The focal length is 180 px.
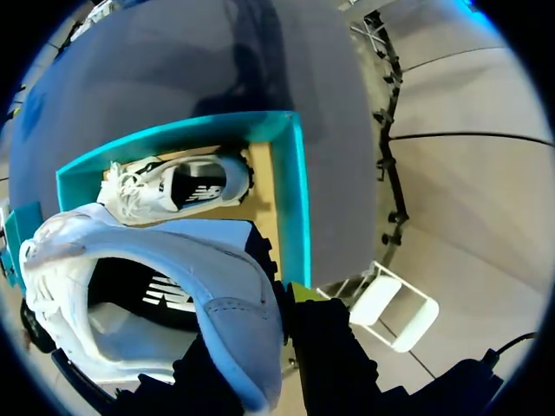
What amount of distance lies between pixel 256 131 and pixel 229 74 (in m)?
0.168

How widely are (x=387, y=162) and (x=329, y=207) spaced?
110.6 cm

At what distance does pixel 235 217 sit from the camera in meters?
0.323

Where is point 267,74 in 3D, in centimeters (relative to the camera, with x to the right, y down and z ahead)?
(-1.6, -26.5, 28.0)

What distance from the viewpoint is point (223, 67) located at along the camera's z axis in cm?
26.0

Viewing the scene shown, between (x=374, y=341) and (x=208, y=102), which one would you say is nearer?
(x=208, y=102)

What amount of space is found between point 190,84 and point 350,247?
484 millimetres

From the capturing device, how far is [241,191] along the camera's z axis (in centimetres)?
22.4

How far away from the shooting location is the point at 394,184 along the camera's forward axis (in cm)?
126.8

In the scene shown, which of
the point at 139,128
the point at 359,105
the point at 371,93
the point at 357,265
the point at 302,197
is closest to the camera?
the point at 302,197

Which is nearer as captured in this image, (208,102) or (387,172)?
(208,102)

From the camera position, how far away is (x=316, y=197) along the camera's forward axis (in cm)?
35.0

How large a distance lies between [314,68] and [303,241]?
351 mm

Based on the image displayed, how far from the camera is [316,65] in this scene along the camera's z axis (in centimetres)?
29.1

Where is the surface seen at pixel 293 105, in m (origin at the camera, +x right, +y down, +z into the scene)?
(0.033, -0.203, 0.304)

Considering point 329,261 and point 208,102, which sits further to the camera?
point 329,261

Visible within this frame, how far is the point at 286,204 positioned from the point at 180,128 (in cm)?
17.3

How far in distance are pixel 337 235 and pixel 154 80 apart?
512 millimetres

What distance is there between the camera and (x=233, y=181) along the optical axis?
198 millimetres

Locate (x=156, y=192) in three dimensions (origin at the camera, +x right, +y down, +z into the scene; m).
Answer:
(-0.147, -0.024, 0.191)

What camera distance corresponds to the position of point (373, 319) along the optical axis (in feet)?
3.344

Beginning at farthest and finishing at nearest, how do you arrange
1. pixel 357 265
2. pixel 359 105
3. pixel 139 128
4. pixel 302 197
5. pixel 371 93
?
pixel 371 93 > pixel 357 265 > pixel 359 105 > pixel 139 128 > pixel 302 197

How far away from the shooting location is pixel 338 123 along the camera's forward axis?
12.90 inches
